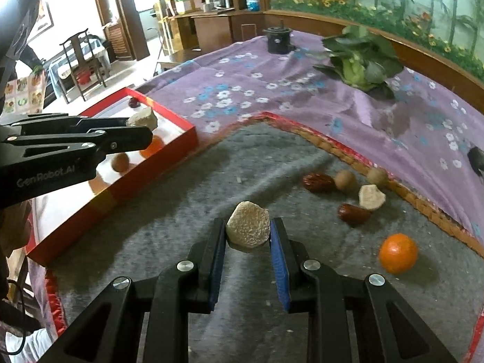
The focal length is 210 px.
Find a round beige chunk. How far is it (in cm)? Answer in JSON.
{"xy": [248, 227], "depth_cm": 11.6}
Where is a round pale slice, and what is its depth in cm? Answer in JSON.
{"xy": [371, 199], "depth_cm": 17.0}
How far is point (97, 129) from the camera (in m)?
0.115
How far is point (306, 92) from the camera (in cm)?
32.4
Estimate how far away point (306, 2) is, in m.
0.985
